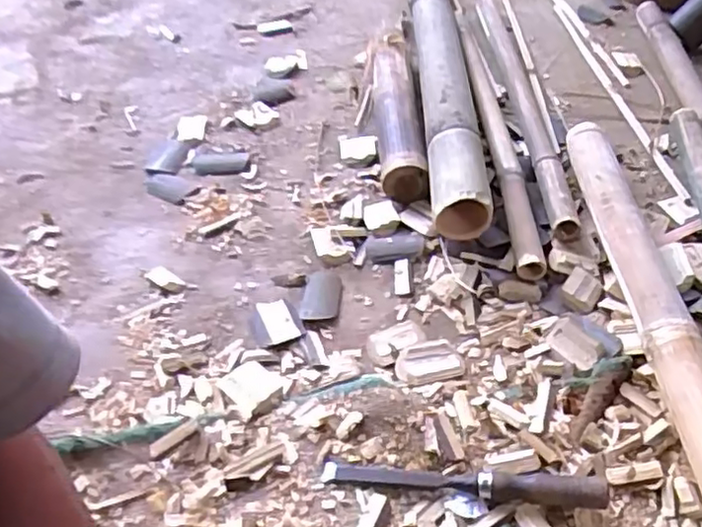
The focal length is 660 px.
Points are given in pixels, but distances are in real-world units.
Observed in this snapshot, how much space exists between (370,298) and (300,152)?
0.289m

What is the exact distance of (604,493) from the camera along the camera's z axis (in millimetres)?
521

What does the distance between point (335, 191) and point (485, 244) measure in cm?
21.7

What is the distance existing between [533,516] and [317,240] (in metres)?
0.405

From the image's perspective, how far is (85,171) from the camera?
3.056ft

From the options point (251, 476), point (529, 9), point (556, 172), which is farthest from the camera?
point (529, 9)

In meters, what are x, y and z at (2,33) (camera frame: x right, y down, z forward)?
(-0.568, -0.391, 1.238)

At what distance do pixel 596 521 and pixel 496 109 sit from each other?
0.572 m

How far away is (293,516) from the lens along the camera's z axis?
22.62 inches

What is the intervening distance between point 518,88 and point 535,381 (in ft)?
1.630

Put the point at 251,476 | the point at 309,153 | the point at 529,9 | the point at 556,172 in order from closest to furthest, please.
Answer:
the point at 251,476, the point at 556,172, the point at 309,153, the point at 529,9

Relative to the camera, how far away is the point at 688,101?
0.918m

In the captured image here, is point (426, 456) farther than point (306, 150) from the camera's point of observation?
No

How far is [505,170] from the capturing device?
808 mm

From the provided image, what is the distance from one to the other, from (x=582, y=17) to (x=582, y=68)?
21.7cm

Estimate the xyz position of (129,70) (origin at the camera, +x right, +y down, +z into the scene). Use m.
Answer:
(-0.330, -0.301, 1.100)

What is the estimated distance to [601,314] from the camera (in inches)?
26.64

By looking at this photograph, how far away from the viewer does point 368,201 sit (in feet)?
2.756

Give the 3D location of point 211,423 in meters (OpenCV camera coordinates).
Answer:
(-0.119, 0.143, 0.636)

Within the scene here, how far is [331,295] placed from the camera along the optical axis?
74.4cm

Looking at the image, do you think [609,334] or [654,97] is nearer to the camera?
[609,334]

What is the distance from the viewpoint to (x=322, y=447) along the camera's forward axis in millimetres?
613

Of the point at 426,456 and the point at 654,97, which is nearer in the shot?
the point at 426,456
